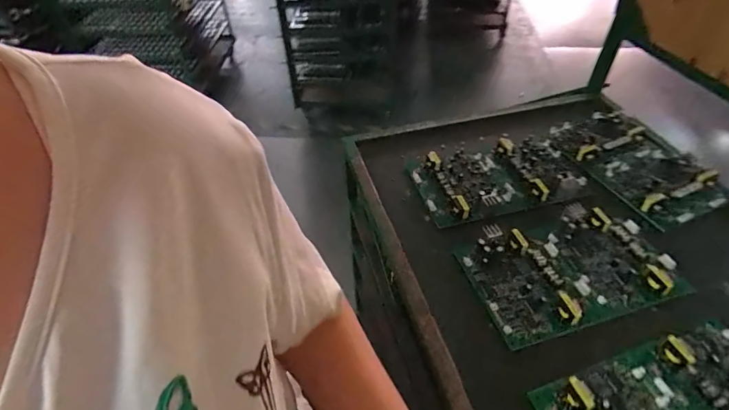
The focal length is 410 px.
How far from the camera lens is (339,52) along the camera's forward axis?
7.013 feet

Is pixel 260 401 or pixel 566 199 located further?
pixel 566 199

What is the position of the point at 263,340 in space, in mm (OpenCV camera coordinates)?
(-54, 72, 220)

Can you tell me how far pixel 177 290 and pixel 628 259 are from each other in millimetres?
573

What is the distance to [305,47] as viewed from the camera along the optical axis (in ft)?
6.992

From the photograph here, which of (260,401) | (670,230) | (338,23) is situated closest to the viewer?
(260,401)

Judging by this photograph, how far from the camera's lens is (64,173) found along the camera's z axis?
0.158 meters

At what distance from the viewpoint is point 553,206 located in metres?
0.619

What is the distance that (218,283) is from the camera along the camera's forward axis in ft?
0.658

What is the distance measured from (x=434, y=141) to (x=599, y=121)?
32.6cm

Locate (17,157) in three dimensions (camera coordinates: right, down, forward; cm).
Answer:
(-12.8, -1.8, 15.3)

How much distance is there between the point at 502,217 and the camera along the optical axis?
0.612 m

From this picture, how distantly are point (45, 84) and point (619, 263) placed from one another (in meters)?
0.618

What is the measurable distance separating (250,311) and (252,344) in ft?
0.055

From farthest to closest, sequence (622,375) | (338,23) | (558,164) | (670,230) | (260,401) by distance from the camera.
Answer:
1. (338,23)
2. (558,164)
3. (670,230)
4. (622,375)
5. (260,401)

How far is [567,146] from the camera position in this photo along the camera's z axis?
28.73 inches

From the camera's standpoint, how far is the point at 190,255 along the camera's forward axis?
189mm

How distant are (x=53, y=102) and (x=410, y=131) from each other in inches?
25.79

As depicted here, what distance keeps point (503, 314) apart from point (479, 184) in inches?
9.25

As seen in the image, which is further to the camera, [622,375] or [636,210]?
[636,210]

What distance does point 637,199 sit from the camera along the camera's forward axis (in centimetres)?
64.1

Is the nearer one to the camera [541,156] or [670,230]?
[670,230]

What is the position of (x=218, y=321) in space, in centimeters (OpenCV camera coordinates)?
(-7.0, 5.6, 19.9)
